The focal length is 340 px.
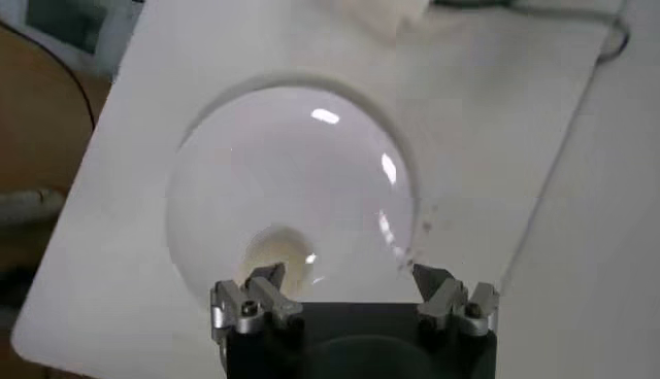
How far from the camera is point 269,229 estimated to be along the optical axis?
448mm

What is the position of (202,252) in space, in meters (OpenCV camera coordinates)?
(-0.166, 0.078, 0.427)

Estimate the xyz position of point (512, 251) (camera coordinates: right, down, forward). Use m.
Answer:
(0.271, 0.093, 0.511)

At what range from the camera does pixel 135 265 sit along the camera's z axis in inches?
16.79

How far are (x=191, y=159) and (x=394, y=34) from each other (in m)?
0.309

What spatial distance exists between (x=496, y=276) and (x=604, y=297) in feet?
0.480

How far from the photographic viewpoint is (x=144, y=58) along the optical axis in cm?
40.6

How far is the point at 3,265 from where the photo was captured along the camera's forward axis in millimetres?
1038

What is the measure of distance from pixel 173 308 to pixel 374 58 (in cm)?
42.4

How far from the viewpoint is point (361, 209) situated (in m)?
0.462

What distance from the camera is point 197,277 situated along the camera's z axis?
421 mm

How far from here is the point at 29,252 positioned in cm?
105.6

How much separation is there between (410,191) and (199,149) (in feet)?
0.934

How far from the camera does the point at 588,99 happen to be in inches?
19.66

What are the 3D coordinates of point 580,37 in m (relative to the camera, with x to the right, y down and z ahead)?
(0.363, -0.226, 0.493)

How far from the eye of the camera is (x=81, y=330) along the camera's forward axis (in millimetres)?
423

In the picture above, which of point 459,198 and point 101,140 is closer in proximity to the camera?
point 101,140

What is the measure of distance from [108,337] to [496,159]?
0.580m

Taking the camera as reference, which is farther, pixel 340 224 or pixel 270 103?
pixel 340 224

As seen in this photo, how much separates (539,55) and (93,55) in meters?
1.008

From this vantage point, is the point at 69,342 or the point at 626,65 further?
the point at 626,65
